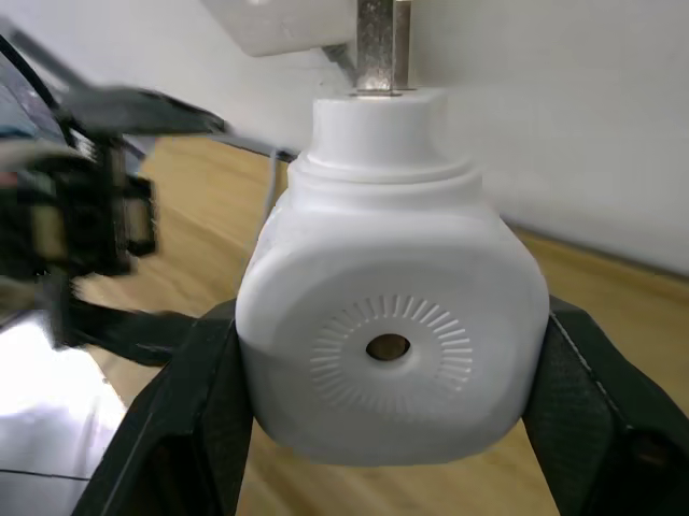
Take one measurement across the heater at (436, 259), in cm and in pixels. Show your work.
Actual size ≈ 5.3 cm
Edges: (278, 200), (548, 302)
Size in pixels = √((548 − 278)² + (302 − 200)²) = 289 px
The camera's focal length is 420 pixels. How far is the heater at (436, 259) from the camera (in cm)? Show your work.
Distance from the camera = focal length × actual size / size in pixels = 420 × 5.3 / 289 = 7.7 cm
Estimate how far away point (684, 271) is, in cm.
23.4
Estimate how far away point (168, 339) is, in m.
0.150
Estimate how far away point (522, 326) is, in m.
0.072
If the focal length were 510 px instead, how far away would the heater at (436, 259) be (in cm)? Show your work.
Distance from the camera = focal length × actual size / size in pixels = 510 × 5.3 / 289 = 9.4 cm
